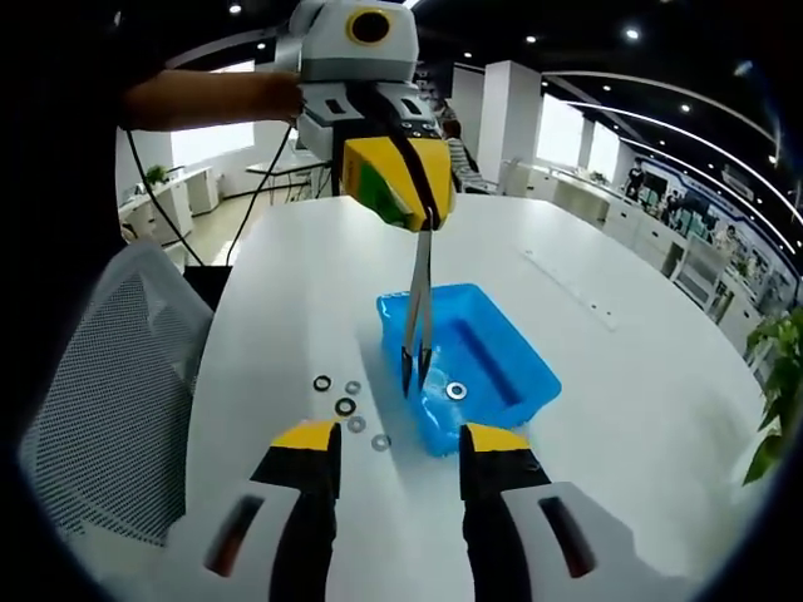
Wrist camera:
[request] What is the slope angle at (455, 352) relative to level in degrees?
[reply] 1
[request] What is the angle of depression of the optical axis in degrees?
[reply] 36
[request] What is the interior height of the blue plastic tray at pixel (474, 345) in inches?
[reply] 1.9
